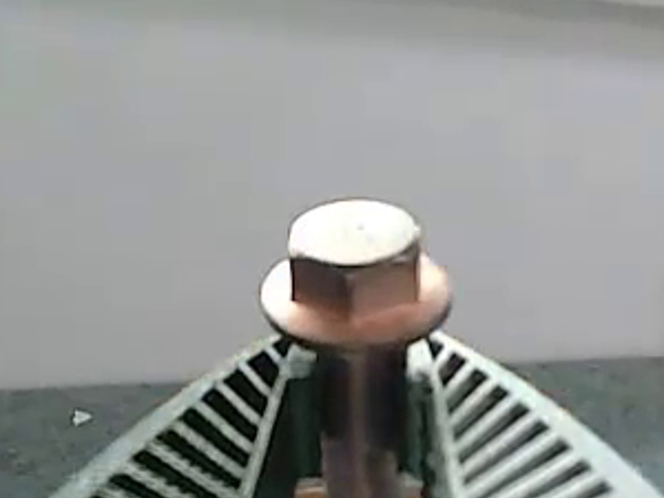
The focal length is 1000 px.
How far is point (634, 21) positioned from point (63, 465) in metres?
0.394

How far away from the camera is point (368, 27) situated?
20.69 inches

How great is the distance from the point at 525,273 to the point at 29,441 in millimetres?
303

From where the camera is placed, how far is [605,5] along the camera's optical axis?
56.2 cm

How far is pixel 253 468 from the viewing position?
4.16 inches

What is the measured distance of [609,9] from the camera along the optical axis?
0.563m

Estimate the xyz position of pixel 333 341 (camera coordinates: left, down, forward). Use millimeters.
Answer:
(0, 10, 113)

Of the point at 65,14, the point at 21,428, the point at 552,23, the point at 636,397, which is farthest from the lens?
the point at 636,397

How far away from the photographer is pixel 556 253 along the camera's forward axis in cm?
62.2

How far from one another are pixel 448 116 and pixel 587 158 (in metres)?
0.101

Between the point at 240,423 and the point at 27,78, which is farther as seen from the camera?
the point at 27,78

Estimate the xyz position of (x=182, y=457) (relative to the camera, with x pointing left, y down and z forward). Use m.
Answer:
(0.016, 0.022, 0.108)

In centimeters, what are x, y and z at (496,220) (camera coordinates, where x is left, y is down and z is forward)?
(-10.0, -1.7, 59.9)

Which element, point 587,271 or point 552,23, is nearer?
point 552,23

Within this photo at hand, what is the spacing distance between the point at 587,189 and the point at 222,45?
0.247 m

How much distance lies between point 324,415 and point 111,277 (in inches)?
17.08

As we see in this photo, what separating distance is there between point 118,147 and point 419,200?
17.4cm

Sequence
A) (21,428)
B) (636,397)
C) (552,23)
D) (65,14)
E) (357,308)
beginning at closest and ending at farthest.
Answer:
(357,308) < (65,14) < (21,428) < (552,23) < (636,397)

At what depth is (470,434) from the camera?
106mm

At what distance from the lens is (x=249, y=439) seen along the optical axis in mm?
112

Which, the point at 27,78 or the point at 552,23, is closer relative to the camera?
the point at 27,78

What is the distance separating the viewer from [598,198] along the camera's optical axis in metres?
0.615

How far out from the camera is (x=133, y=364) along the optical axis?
1.851 ft
